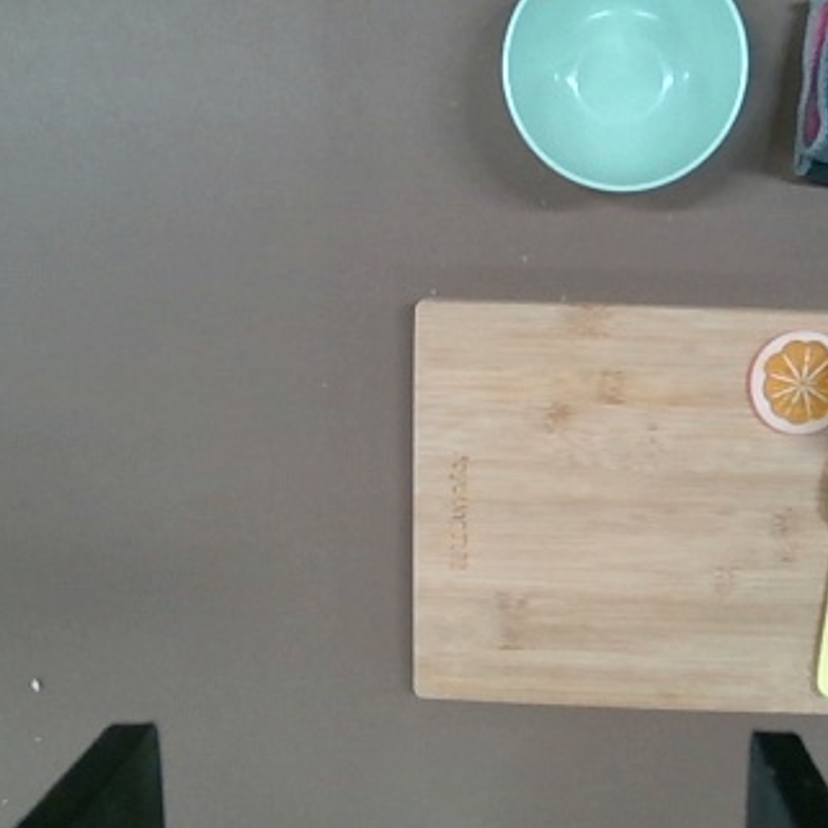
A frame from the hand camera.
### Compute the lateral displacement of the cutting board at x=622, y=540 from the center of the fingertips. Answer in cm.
Just about 6.8 cm to the right.

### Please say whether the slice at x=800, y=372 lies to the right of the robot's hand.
yes

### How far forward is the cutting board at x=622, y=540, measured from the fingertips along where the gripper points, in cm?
40.1 cm ahead.

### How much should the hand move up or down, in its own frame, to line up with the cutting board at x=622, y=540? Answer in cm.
The gripper should go 7.2 cm down.

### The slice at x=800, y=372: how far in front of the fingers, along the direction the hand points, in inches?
The slice at x=800, y=372 is 15.1 in ahead.

